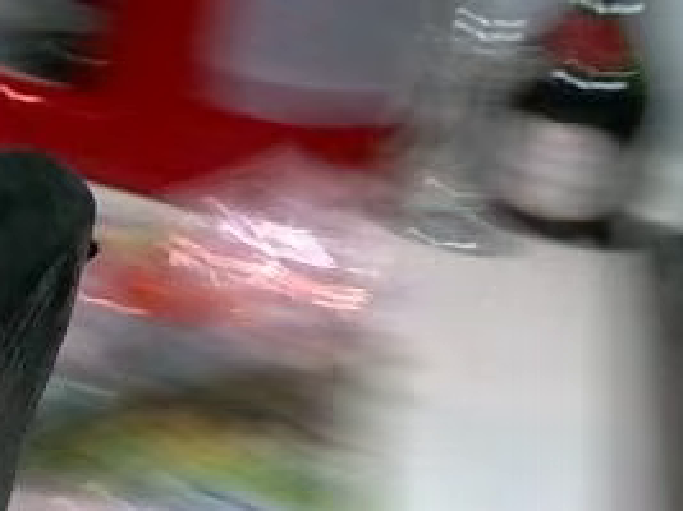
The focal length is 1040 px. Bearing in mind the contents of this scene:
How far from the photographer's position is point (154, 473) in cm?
22.4

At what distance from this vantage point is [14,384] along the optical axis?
87 millimetres

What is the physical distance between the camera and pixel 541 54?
1.758 feet

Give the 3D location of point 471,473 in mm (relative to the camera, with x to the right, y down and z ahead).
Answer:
(39, 65, 324)

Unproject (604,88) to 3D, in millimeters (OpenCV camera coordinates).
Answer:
(137, -87, 535)

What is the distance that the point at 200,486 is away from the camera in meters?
0.22

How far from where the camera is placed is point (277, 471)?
23.4cm

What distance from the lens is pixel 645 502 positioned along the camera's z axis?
331 millimetres

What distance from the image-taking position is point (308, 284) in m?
0.23

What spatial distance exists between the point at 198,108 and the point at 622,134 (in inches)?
8.71

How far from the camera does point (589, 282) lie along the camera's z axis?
524mm

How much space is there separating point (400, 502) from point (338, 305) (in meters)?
0.09

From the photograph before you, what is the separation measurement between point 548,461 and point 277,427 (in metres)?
0.13

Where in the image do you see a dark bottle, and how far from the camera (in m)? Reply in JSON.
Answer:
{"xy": [589, 85], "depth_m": 0.534}
